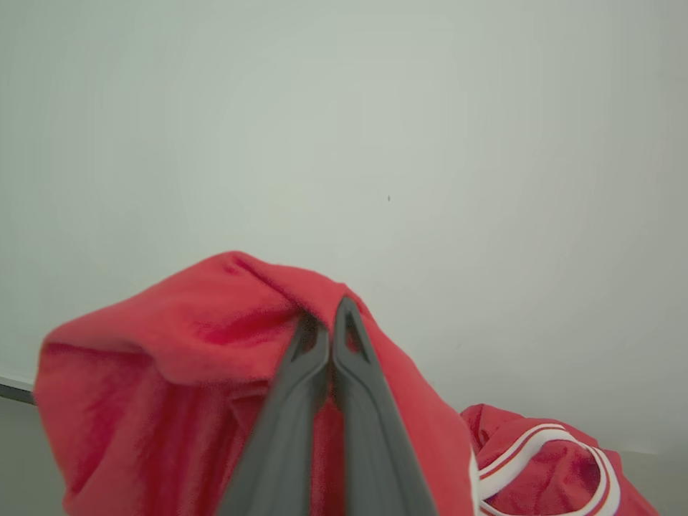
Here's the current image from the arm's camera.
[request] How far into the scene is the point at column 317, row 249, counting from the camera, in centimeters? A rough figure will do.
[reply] I'd say 62 centimeters.
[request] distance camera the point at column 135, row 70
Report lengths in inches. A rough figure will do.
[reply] Maybe 23 inches.
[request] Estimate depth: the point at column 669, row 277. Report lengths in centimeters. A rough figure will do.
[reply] 58 centimeters from the camera.
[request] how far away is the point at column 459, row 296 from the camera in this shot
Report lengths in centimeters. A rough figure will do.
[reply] The camera is 62 centimeters from the point at column 459, row 296.
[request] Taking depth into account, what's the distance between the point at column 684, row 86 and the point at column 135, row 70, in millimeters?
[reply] Best guess: 848 millimeters.
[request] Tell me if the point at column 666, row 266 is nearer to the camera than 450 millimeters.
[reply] No.
